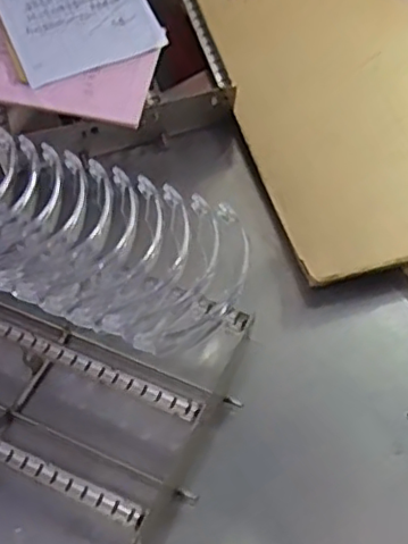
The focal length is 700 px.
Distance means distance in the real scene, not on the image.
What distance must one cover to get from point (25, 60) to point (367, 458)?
49.3cm

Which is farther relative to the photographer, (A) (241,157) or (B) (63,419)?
(A) (241,157)

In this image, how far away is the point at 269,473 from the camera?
55.2 cm

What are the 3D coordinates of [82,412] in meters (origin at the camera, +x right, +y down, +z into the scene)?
(-0.114, 0.132, 0.645)

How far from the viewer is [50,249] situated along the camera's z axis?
0.57 metres

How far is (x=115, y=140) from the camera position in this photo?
74.4 cm

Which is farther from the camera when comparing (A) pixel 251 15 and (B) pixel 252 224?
(A) pixel 251 15

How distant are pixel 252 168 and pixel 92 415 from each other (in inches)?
11.70

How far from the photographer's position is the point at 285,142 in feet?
2.35

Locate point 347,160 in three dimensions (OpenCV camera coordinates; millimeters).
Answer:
(142, -110, 702)

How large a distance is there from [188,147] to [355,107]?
0.594ft

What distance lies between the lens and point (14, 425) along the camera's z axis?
556 millimetres

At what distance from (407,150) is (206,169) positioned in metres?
0.21

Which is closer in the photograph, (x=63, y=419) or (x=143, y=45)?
(x=63, y=419)

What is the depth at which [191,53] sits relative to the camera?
2.560 feet

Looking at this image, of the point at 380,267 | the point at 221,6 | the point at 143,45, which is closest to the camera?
the point at 380,267

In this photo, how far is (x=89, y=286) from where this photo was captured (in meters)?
0.54

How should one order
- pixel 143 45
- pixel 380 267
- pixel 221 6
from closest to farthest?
pixel 380 267 → pixel 143 45 → pixel 221 6

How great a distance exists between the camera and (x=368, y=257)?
24.93 inches

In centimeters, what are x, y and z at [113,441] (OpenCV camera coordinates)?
(-8.6, 16.0, 64.5)

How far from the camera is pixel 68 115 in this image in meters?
0.68

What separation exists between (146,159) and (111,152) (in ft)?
0.13

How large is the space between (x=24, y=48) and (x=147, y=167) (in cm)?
16.7
